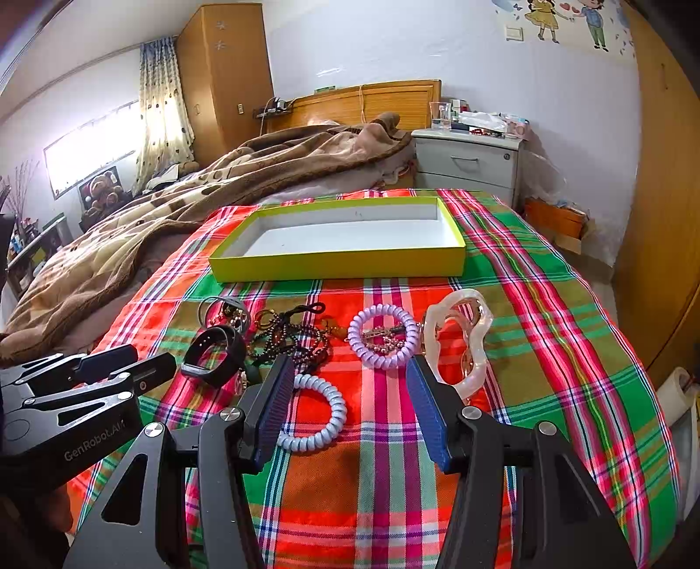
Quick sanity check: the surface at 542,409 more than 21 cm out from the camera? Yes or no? No
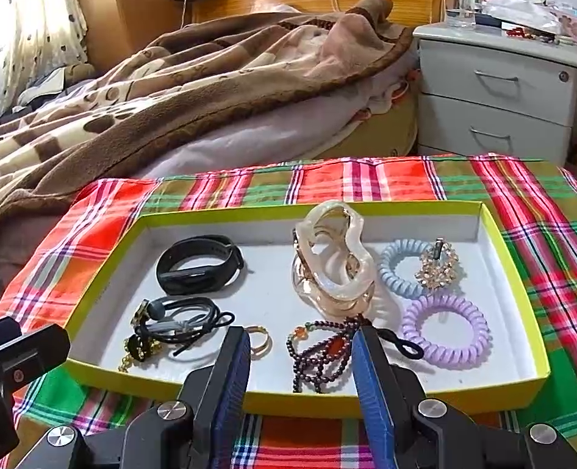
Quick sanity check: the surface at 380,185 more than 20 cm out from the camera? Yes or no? Yes
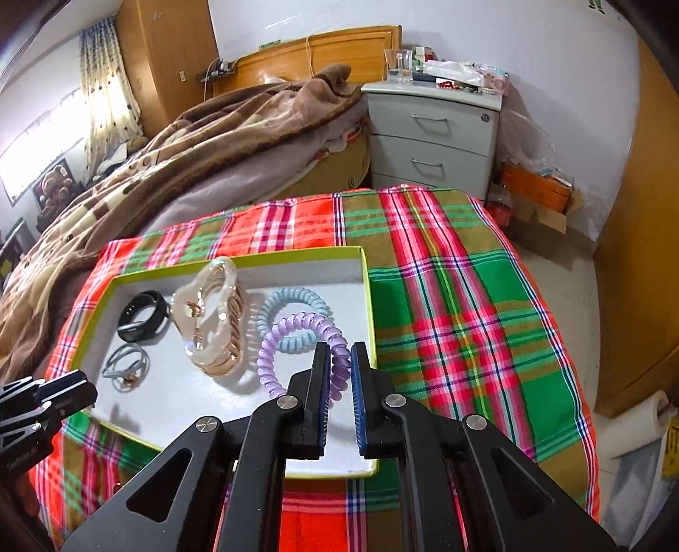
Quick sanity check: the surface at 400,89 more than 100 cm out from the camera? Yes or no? No
